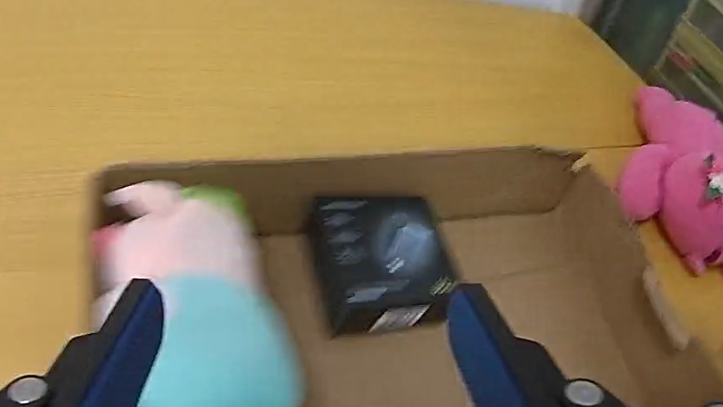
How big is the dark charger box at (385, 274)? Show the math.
True size ≈ 10.2 cm
Opposite edges: (370, 197), (397, 330)
Apparent size = √((397 - 370)² + (330 - 197)²) = 136 px
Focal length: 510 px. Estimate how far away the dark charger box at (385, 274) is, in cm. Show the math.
Distance from the camera = focal length · true size / apparent size = 510 · 10.2 / 136 = 38.2 cm
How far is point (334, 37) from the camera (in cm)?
66.7
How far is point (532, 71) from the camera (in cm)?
72.9
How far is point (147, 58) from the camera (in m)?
0.557
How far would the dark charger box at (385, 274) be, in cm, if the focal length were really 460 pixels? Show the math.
Distance from the camera = focal length · true size / apparent size = 460 · 10.2 / 136 = 34.5 cm
